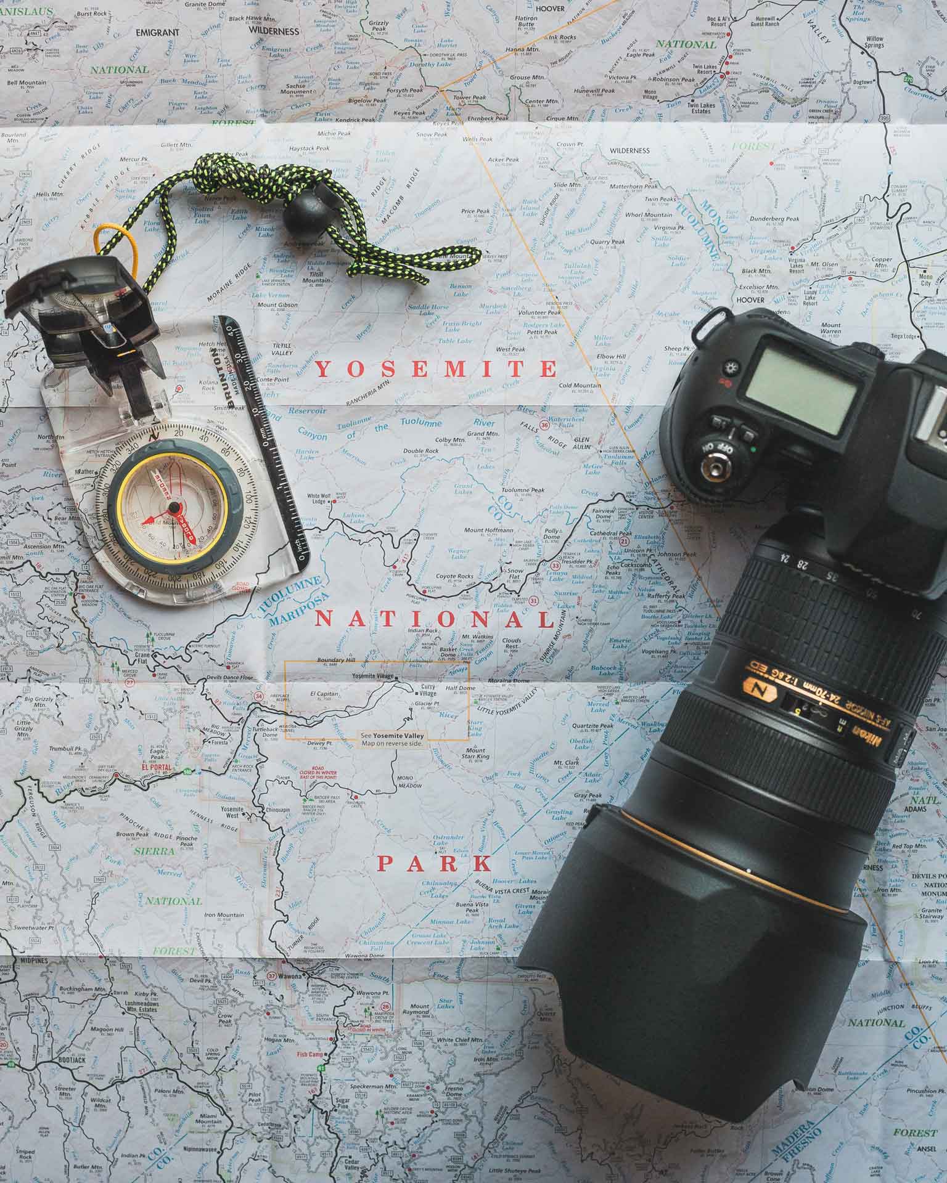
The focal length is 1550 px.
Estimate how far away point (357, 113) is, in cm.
60.8
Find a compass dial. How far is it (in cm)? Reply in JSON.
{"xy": [176, 506], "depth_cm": 60.4}
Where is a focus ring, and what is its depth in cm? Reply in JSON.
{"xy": [777, 763], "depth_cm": 51.8}
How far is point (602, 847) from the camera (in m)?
0.523
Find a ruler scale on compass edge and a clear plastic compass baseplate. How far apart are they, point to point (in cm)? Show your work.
Ruler scale on compass edge: at (266, 437), depth ≈ 60.4 cm
Clear plastic compass baseplate: at (179, 472), depth ≈ 60.4 cm
Offset in the image plane ≈ 3.7 cm
Depth offset = 60.4 - 60.4 = 0.0 cm
Distance = sqrt(offset in the image plane^2 + depth offset^2) = sqrt(3.7^2 + 0.0^2) = 3.7 cm
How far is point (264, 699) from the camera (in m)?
0.602
